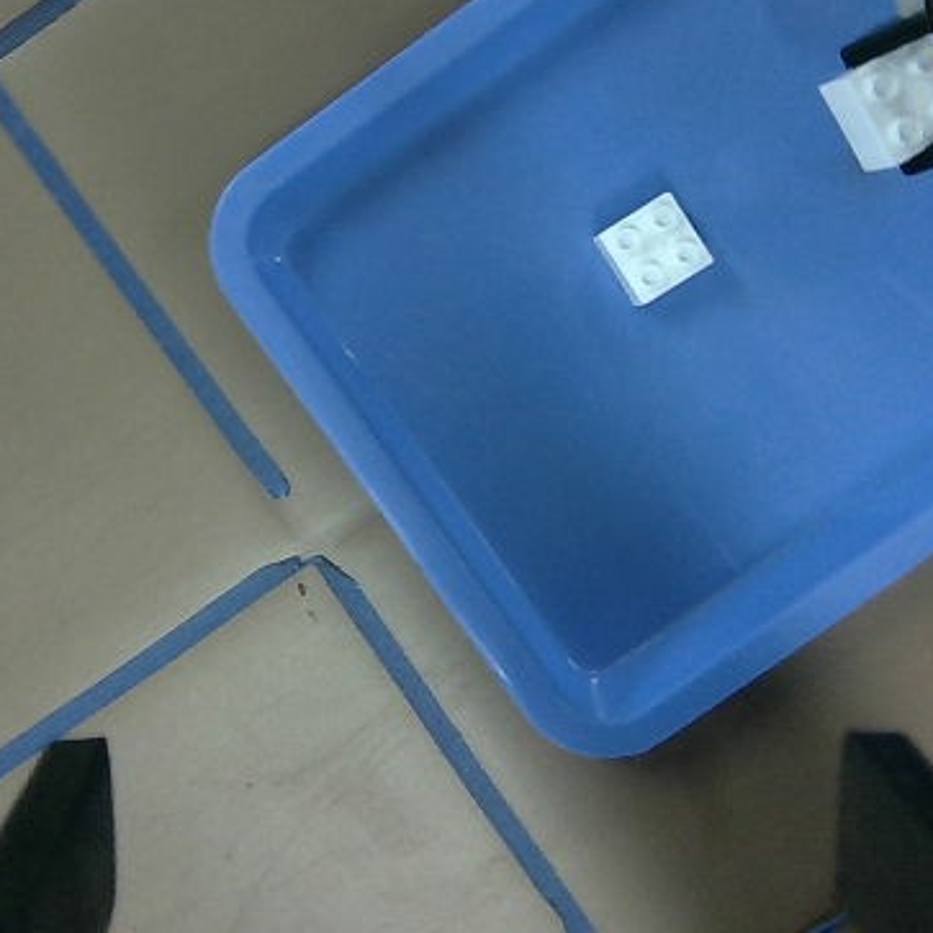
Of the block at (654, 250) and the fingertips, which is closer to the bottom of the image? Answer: The fingertips
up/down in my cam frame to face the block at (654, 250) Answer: Up
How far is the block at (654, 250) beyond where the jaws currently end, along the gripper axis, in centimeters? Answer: Approx. 32.4 cm
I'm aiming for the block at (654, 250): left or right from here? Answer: Right
